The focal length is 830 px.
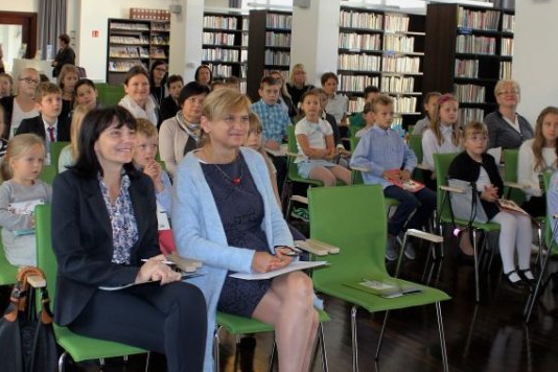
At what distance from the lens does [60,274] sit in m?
3.03

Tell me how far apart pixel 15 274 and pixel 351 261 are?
61.2 inches

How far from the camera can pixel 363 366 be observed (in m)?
4.24

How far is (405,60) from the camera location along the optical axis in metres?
11.9

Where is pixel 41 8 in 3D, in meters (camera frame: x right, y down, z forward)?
(-5.57, -4.15, 19.31)

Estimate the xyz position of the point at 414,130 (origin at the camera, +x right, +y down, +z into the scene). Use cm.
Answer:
(134, -55, 820)

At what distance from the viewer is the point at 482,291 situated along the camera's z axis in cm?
574

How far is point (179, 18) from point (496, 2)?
5085 mm

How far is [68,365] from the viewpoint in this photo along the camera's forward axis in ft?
10.1

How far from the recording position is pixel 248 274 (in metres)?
3.20

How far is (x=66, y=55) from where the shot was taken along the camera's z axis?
1525cm

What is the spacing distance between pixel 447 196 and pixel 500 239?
1.54 feet

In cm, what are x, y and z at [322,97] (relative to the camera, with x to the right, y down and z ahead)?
(38, -77, 721)

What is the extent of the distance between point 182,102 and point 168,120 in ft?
0.50

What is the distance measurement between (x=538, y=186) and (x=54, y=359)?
3.90 meters

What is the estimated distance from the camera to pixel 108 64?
64.2 feet

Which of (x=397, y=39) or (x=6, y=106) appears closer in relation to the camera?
(x=6, y=106)

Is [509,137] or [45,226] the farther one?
[509,137]

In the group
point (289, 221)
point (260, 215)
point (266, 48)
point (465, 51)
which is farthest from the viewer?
point (266, 48)

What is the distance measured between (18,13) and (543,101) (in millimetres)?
14928

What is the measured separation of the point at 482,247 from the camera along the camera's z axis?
20.7ft

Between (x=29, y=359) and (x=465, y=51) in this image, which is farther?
(x=465, y=51)

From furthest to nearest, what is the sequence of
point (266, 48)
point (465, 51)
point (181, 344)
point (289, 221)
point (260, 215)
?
point (266, 48), point (465, 51), point (289, 221), point (260, 215), point (181, 344)
